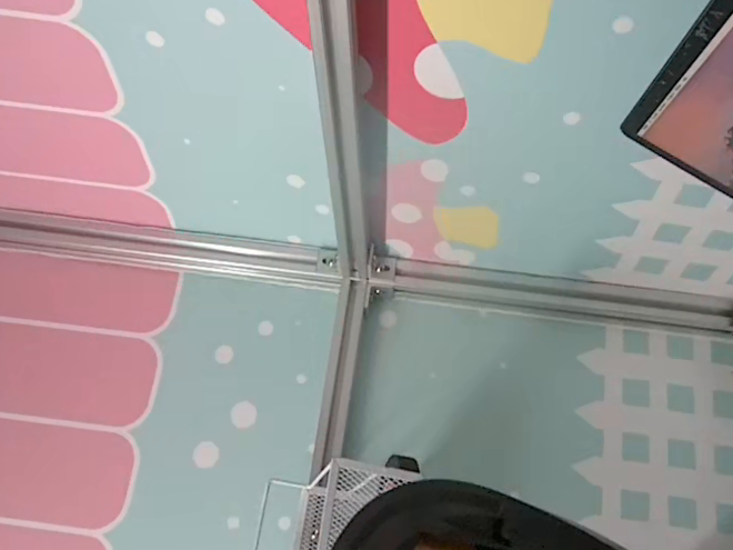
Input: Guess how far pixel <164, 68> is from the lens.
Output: 678mm
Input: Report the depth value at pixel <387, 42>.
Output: 613mm
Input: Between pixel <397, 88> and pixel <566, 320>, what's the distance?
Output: 349mm
